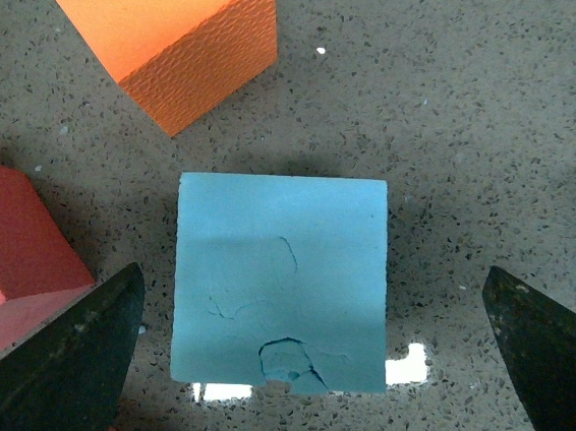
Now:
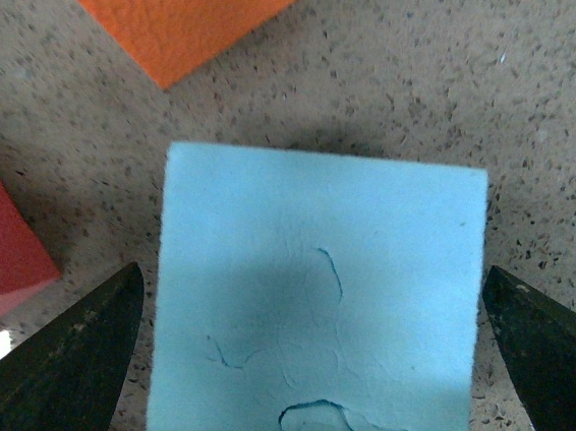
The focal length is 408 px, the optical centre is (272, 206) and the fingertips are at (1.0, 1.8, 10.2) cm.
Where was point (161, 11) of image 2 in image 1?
[171, 85]
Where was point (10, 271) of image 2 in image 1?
[60, 278]
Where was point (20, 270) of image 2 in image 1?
[64, 277]
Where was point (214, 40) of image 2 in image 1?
[208, 100]
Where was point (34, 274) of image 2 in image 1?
[74, 281]
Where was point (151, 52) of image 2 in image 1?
[163, 112]
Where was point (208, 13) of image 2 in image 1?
[203, 83]
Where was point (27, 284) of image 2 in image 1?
[70, 288]
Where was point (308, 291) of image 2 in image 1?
[274, 265]
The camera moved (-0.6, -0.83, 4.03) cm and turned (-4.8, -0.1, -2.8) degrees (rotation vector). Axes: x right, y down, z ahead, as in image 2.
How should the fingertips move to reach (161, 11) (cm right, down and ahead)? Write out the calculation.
Same point in image 1: (171, 85)
Lens distortion: small
Corrected for the turn = (171, 85) rotated by (4.8, 0.1, 2.8) degrees = (176, 42)
Shift in y = 42 − 11 = 31 px
Pixels from centre = 42 − 206 = -164 px
Depth = (focal length × move down − pixels from centre × move ahead) / shift = (408 × (-0.83) − (-164) × 4.03) / 31 = (-338.64 − (-660.92)) / 31 = 322.28 / 31 = 10.4 cm
Right of the camera = (x − centre x) × depth / focal length = (161 − 272) × 10.4 / 408 = -2.8 cm
Down from the camera = (y − centre y) × depth / focal length = (11 − 206) × 10.4 / 408 = -5.0 cm
From the fingertips = (right, down, depth) − fingertips = (-2.8, -5.0, 10.4) − (1.0, 1.8, 10.2) = (-3.8, -6.8, 0.2) cm
Between the fingers? no
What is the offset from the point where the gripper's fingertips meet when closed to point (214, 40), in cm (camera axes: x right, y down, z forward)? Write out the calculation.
Same point in image 1: (208, 100)
Lens distortion: small
Corrected for the turn = (208, 100) rotated by (4.8, 0.1, 2.8) degrees = (213, 60)
Shift in y = 60 − 40 = 20 px
Pixels from centre = 60 − 206 = -146 px
Depth = (focal length × move down − pixels from centre × move ahead) / shift = (408 × (-0.83) − (-146) × 4.03) / 20 = (-338.64 − (-588.38)) / 20 = 249.74 / 20 = 12.5 cm
Right of the camera = (x − centre x) × depth / focal length = (214 − 272) × 12.5 / 408 = -1.8 cm
Down from the camera = (y − centre y) × depth / focal length = (40 − 206) × 12.5 / 408 = -5.1 cm
From the fingertips = (right, down, depth) − fingertips = (-1.8, -5.1, 12.5) − (1.0, 1.8, 10.2) = (-2.8, -6.9, 2.3) cm
Between the fingers? no
